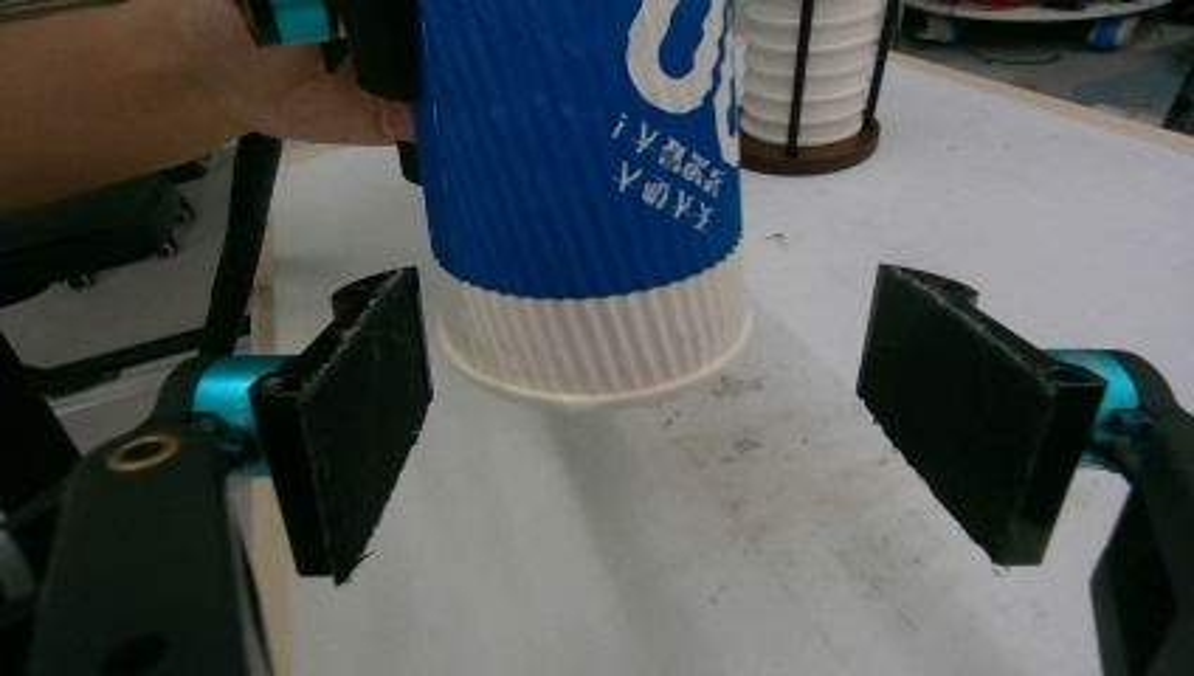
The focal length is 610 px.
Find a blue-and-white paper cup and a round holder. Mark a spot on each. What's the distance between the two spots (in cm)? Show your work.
Blue-and-white paper cup: at (578, 111), depth ≈ 9.4 cm
Round holder: at (815, 161), depth ≈ 37.0 cm
Difference in the image plane ≈ 15.4 cm
Depth difference = 37.0 − 9.4 = 27.6 cm
Total distance = √(difference in the image plane² + depth difference²) = √(15.4² + 27.6²) = 31.6 cm
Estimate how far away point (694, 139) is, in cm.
10.1
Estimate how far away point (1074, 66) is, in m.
2.211
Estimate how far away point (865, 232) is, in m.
0.320
